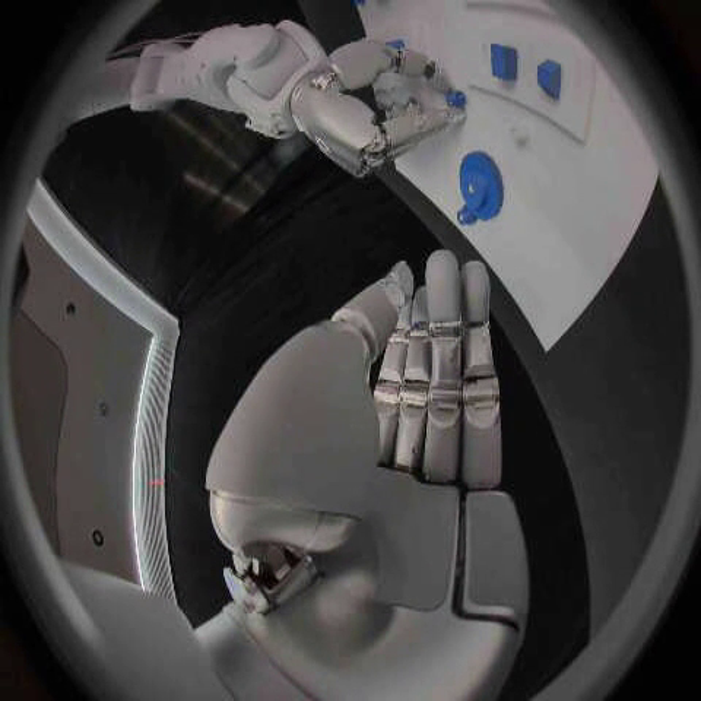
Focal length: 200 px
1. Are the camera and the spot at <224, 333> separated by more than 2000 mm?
No.
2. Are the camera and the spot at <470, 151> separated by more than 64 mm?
Yes.
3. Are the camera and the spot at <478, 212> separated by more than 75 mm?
Yes.
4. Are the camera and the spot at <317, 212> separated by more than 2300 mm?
No.
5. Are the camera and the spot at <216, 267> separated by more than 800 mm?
Yes.
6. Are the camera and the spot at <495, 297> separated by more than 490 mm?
No.
